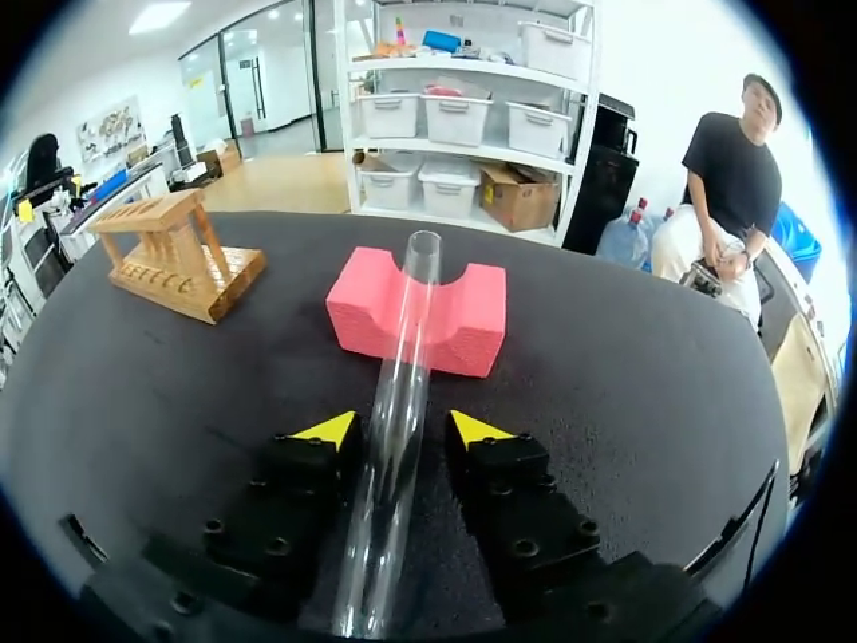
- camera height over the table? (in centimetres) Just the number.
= 12.4
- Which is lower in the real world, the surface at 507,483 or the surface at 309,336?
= surface at 309,336
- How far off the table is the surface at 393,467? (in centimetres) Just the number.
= 1.7
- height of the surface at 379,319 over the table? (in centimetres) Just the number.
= 2.9
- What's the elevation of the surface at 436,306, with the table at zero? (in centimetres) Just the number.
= 2.7
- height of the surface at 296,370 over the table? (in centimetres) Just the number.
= 0.0
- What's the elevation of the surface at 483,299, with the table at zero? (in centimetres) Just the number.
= 3.9
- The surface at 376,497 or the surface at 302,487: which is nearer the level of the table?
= surface at 376,497
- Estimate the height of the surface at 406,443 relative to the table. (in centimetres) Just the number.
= 1.8
